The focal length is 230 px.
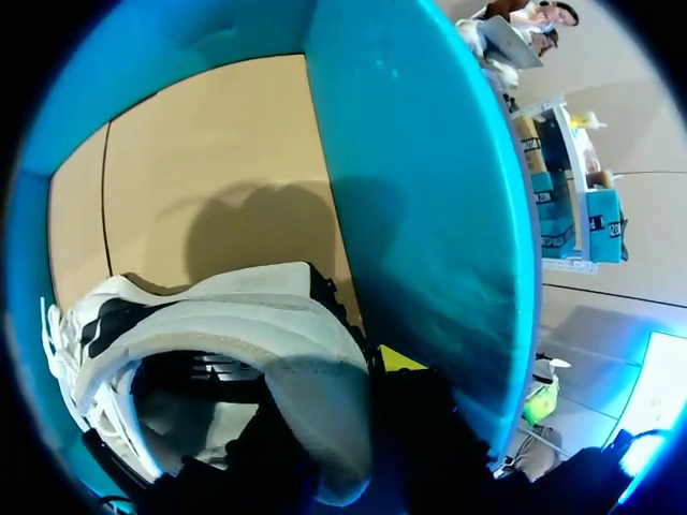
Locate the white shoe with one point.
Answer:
(231, 323)

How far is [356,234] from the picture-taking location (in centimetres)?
14.2

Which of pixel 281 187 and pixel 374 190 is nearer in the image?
pixel 374 190

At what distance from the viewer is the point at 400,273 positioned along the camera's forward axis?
0.331 ft

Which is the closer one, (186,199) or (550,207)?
(186,199)

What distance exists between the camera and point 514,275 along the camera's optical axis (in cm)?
4.7

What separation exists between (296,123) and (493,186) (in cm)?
15.8

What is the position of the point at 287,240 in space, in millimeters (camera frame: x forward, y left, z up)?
(154, 51, 16)

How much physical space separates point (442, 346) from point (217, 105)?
22.3 cm

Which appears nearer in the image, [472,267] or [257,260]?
[472,267]

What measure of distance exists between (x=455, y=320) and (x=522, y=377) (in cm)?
3.3

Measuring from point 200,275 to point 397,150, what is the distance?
15.0 centimetres

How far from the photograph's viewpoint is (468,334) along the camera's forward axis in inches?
2.73

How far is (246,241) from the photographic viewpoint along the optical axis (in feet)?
0.473

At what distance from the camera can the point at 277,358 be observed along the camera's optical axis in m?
0.064

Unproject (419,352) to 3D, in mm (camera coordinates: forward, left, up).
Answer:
(103, -30, -44)

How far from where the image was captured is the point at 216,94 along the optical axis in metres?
0.119

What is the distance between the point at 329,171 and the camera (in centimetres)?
15.8
